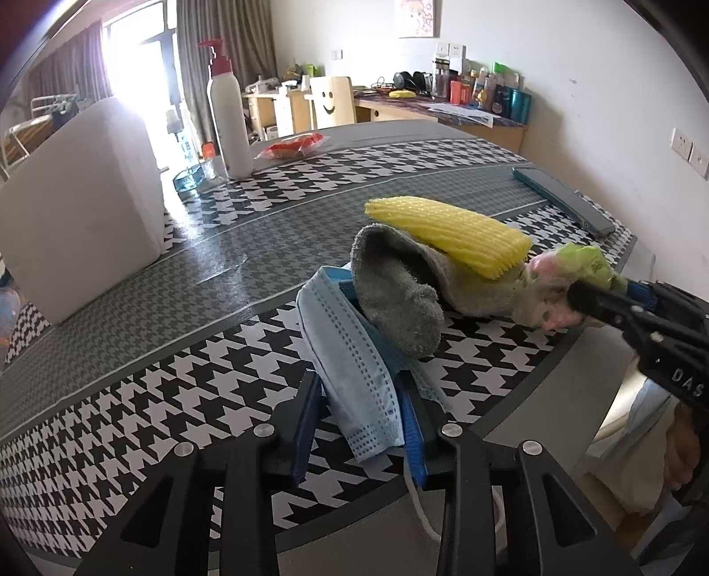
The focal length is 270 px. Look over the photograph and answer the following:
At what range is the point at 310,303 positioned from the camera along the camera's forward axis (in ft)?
0.384

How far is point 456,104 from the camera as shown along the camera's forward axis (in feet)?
2.870

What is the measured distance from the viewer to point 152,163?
239mm

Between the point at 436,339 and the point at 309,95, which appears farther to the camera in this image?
the point at 309,95

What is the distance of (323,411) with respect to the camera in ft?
0.386

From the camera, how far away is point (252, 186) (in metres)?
0.292

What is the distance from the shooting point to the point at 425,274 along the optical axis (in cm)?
13.9

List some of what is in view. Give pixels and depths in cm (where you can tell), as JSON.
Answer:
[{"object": "red snack packet", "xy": [293, 146], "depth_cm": 33.6}, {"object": "white pump bottle", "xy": [229, 110], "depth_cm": 24.4}, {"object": "grey sock", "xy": [399, 292], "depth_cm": 11.8}, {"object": "yellow foam net", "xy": [452, 234]}, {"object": "white foam box", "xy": [84, 199]}, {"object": "light blue face mask", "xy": [355, 354], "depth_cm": 10.6}]

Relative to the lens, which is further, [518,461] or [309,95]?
[309,95]

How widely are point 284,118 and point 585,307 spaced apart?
200.1 cm

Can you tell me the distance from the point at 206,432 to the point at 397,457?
93mm

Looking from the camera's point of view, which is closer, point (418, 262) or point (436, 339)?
point (436, 339)

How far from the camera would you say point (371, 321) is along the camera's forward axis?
4.66 inches

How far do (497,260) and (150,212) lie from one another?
28.1 cm

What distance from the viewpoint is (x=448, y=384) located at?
12.6 cm

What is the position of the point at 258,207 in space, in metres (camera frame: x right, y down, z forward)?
(-0.095, -0.081, 0.253)

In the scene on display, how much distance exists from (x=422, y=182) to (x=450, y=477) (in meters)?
0.289

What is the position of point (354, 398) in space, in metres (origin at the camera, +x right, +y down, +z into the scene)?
(0.000, 0.044, 0.103)
